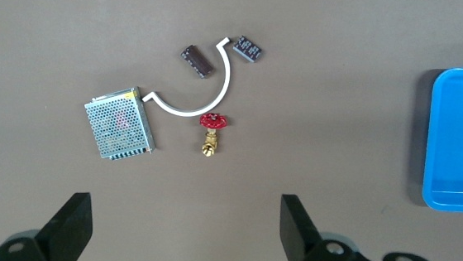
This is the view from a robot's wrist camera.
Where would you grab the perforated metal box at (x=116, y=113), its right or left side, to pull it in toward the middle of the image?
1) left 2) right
2) right
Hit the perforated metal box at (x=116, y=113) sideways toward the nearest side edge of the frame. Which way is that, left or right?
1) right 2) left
2) left
